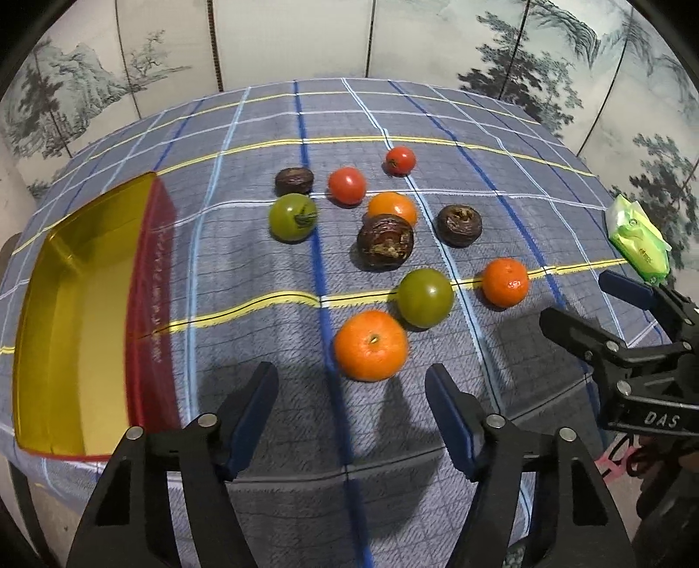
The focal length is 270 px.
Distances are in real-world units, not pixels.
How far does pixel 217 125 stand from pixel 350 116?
8.16 inches

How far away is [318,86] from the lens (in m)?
0.41

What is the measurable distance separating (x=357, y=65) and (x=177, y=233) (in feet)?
2.82

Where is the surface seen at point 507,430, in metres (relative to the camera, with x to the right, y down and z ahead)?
(0.049, 0.042, 0.066)

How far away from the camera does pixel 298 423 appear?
5.11 inches

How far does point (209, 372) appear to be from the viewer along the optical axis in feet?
0.49

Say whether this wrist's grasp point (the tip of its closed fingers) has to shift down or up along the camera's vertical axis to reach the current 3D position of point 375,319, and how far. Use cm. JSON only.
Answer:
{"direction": "up", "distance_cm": 2.2}

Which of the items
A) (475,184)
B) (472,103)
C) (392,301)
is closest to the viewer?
(392,301)

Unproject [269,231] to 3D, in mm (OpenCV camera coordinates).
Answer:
(-65, -51, 204)

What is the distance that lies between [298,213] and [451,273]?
123mm

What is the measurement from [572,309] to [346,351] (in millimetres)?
216

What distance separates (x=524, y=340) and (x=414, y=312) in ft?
0.33

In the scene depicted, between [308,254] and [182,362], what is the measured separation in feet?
0.39

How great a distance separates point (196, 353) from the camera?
6.08 inches

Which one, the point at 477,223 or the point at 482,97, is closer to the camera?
the point at 477,223

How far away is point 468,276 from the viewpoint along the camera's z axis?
0.646 feet

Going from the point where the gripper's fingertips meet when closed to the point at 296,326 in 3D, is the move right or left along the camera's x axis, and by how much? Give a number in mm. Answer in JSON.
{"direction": "left", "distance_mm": 31}

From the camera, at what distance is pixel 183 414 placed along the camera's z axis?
5.26 inches

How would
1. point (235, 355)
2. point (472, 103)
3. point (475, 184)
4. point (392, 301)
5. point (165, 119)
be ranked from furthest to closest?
point (472, 103) > point (165, 119) > point (475, 184) > point (392, 301) > point (235, 355)

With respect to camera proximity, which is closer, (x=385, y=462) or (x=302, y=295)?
(x=385, y=462)

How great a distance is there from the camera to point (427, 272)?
6.18 inches

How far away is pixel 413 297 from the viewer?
15.3 centimetres

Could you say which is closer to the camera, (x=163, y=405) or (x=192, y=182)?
(x=163, y=405)

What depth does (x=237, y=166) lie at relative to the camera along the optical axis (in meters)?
0.25

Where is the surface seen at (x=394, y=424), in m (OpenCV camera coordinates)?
(0.026, 0.074, 0.141)

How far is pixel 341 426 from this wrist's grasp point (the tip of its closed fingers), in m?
0.04

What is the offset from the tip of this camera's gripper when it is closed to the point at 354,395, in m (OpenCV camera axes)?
(0.003, 0.024, 0.019)
